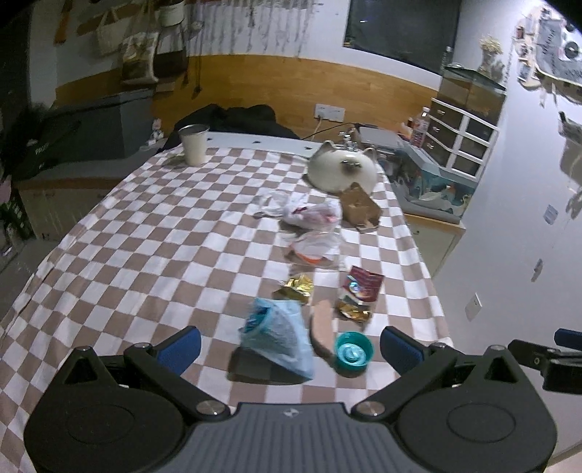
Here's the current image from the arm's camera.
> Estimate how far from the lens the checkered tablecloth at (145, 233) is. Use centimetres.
46.0
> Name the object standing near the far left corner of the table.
It is a pale cup.
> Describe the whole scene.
A table with a checked surface stands in a room, with crumpled wrappers and other small items scattered mostly over its right half. Drawers and a clear tank-like container are behind it on the right, and bags hang in the background on the left. Black gripper fingers reach in from the bottom of the view.
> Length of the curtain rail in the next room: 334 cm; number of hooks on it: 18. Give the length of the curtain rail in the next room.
334 cm
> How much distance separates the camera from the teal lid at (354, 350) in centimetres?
32.9
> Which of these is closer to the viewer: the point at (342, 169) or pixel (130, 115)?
point at (342, 169)
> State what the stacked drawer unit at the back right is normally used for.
It is normally used for storing and organising small items.
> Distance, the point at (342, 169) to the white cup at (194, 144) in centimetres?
39.5
